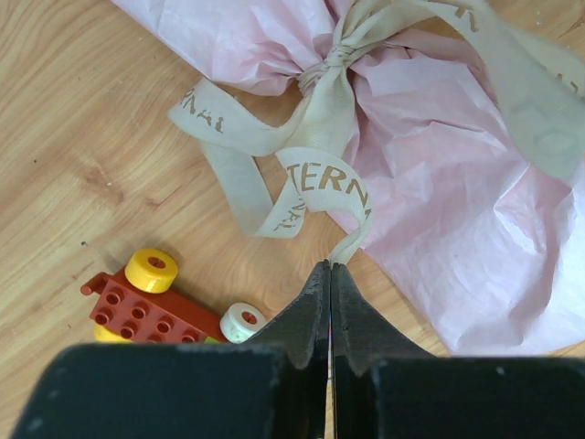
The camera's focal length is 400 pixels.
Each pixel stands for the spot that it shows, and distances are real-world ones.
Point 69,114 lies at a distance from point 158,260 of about 9.5 centimetres.
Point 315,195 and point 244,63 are 7.7 centimetres apart.
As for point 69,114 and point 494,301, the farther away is point 69,114.
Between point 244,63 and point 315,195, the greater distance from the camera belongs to point 244,63.
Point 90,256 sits 26.1 centimetres from the camera.
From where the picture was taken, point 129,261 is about 25.9 centimetres away.
